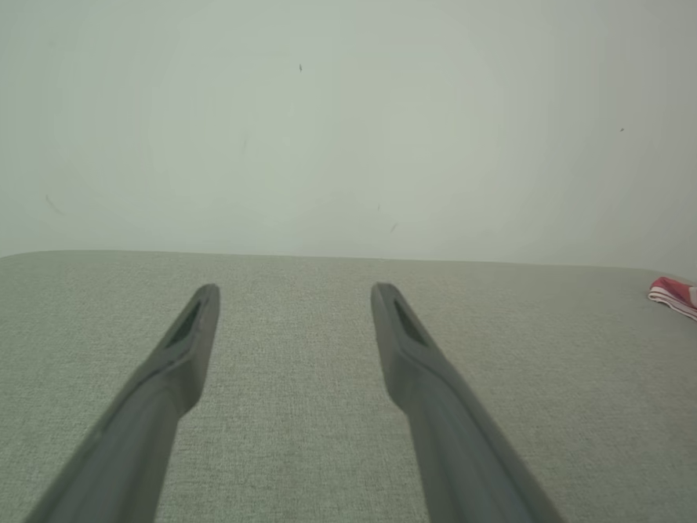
**Question:** dist point 617,187 to point 128,335?
[a] 99 mm
[b] 204 mm
[c] 855 mm
[d] 417 mm
**Answer:** c

**Question:** What's the camera's distance to point 617,187?
[a] 768 mm
[b] 547 mm
**Answer:** a

**Question:** Range to point 290,444?
[a] 149 mm
[b] 95 mm
[c] 232 mm
**Answer:** c

**Question:** Measure how far point 325,340 and point 290,444 are from each other.
[a] 109 mm
[b] 313 mm
[c] 64 mm
[d] 184 mm
**Answer:** a

**Question:** For point 325,340 and point 59,81, whose distance to the camera is larger?
[a] point 59,81
[b] point 325,340
**Answer:** a

**Question:** Order point 128,335 and point 121,84 by distance to the camera: which is closest?
[a] point 121,84
[b] point 128,335
**Answer:** b

**Question:** How far is point 656,154 located from point 121,84?
[a] 2362 mm
[b] 1483 mm
[c] 584 mm
[d] 931 mm
**Answer:** d

**Question:** Would you say point 656,154 lies more than 540 mm from where the camera is?
[a] No
[b] Yes
**Answer:** b

